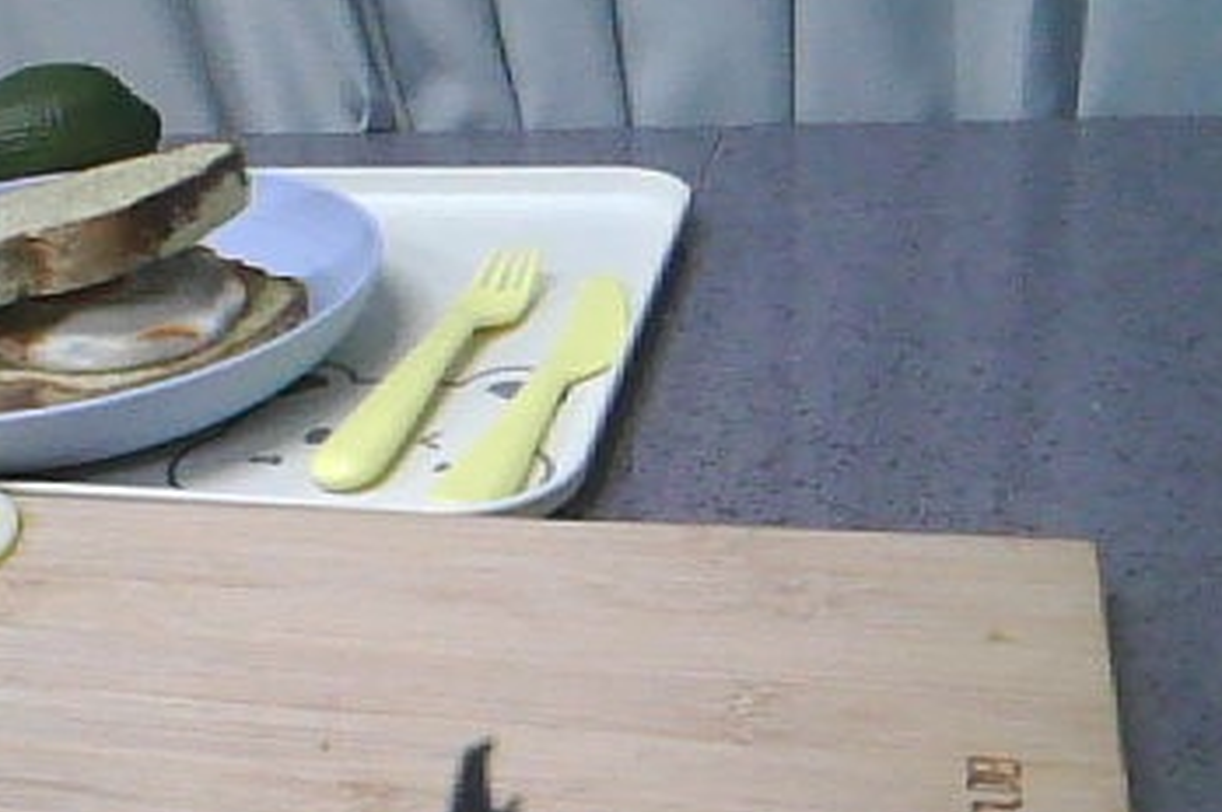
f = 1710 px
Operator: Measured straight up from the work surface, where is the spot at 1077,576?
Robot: 18 mm
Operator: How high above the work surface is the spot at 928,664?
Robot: 19 mm
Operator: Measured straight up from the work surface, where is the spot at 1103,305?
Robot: 0 mm
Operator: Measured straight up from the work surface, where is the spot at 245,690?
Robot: 20 mm
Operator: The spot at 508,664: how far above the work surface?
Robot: 19 mm
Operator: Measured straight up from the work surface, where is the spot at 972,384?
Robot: 0 mm
